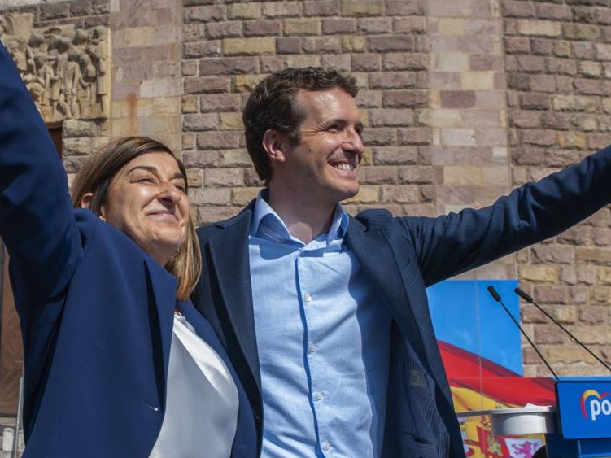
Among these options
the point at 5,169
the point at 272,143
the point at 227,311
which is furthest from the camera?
the point at 272,143

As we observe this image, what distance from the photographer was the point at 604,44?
429 inches

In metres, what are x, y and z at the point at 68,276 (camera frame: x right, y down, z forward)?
(-0.40, 0.08, 1.41)

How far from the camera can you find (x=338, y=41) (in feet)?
34.6

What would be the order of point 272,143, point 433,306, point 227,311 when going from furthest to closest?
point 433,306 → point 272,143 → point 227,311

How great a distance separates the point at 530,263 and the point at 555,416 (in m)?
7.83

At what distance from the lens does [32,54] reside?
1109 cm

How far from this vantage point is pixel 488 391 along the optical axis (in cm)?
771

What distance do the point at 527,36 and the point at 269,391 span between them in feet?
31.4

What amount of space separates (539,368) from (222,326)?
859 cm

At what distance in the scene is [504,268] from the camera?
9915 millimetres

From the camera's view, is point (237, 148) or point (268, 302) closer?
point (268, 302)

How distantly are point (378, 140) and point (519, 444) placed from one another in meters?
4.33

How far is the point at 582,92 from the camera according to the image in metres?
10.7

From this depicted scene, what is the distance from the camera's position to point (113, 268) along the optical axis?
57.1 inches

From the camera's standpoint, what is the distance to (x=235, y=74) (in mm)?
10504

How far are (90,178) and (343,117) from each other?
693mm

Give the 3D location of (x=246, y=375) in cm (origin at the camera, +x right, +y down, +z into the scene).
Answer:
(-13, 32, 180)

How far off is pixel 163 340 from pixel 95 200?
487 millimetres

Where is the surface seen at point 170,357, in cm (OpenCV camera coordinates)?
(-25, 24, 153)

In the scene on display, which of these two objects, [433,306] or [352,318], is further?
[433,306]

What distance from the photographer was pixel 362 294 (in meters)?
2.08
